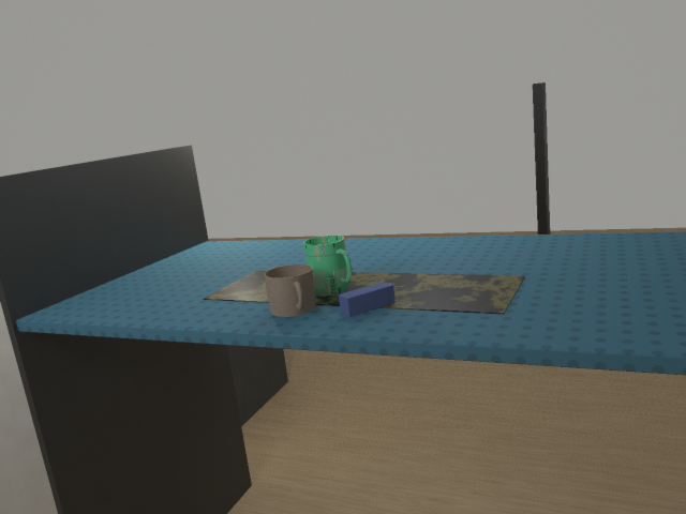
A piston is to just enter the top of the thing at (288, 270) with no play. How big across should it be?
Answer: 0.090 m
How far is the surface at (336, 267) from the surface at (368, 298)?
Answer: 0.143 m
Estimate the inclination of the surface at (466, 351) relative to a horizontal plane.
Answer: 89°
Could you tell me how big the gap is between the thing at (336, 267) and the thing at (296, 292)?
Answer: 0.034 m
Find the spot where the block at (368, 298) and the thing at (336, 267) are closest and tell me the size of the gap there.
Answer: 0.071 m
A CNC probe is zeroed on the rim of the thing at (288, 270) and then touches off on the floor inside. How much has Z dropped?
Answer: 0.076 m
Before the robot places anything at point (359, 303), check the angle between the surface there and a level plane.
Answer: 90°
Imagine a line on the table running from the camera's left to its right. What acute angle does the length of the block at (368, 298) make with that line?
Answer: 30°
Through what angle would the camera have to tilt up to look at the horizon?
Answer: 14°
